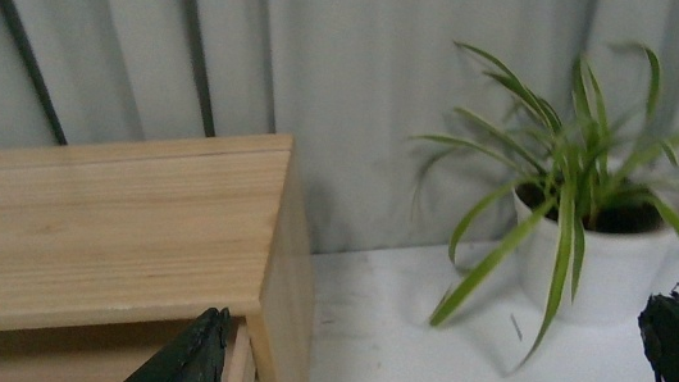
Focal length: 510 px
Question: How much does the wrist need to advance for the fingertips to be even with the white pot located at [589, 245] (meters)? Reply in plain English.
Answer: 0.317 m.

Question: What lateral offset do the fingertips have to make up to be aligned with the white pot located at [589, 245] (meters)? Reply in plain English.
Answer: It comes to 0.196 m right.

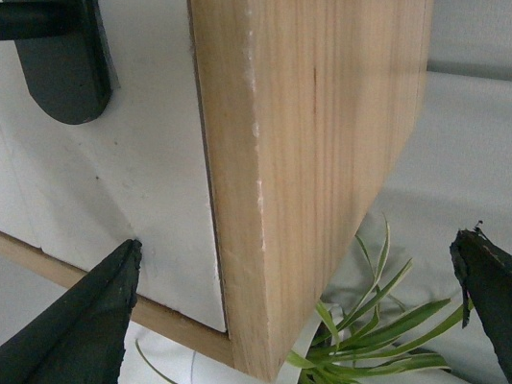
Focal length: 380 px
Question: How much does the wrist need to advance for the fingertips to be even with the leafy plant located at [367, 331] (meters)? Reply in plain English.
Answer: 0.206 m.

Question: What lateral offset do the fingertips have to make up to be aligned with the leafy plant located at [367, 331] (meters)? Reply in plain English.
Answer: It comes to 0.126 m right.

